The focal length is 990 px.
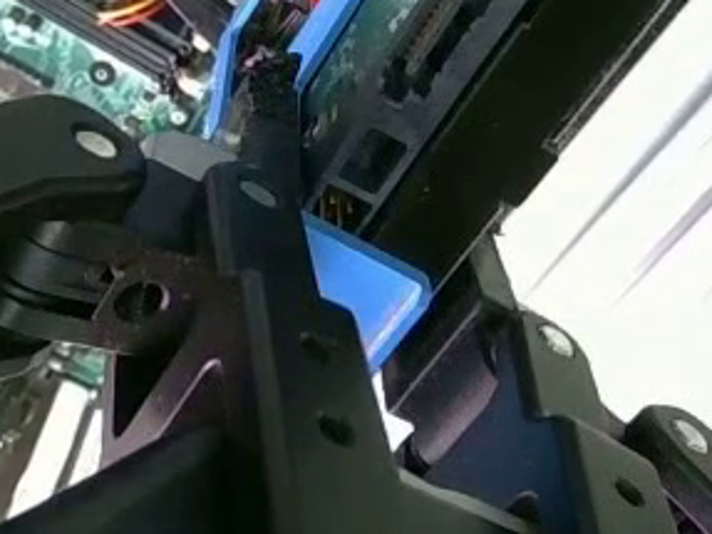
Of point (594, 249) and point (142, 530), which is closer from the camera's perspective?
point (142, 530)

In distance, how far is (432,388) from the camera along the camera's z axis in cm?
13.9

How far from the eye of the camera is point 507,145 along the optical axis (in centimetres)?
12.7

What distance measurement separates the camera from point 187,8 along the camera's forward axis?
1.121ft

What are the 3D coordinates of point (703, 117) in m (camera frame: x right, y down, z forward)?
(0.157, -0.068, 0.459)

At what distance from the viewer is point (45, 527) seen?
68 mm

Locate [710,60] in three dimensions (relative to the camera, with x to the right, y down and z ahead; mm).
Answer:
(156, -91, 445)

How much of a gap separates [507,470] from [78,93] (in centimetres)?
37.0

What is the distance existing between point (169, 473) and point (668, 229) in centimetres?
44.6

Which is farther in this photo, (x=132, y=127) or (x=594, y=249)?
(x=594, y=249)

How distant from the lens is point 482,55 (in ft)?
0.40

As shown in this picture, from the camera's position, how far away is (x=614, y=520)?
0.09m

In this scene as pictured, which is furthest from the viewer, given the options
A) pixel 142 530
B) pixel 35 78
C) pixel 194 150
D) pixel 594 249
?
pixel 594 249

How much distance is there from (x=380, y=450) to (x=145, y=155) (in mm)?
58

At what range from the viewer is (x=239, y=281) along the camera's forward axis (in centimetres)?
9.6

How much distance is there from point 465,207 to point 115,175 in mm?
49

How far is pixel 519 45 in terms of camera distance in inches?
4.74

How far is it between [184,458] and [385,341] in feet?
0.17

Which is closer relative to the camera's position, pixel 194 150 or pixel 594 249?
pixel 194 150

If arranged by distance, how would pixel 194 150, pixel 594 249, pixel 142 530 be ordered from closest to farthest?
pixel 142 530 → pixel 194 150 → pixel 594 249

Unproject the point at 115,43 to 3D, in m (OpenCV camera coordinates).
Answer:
(-0.104, -0.096, 0.416)

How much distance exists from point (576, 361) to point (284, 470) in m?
0.06

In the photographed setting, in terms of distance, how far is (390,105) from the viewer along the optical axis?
0.416 ft
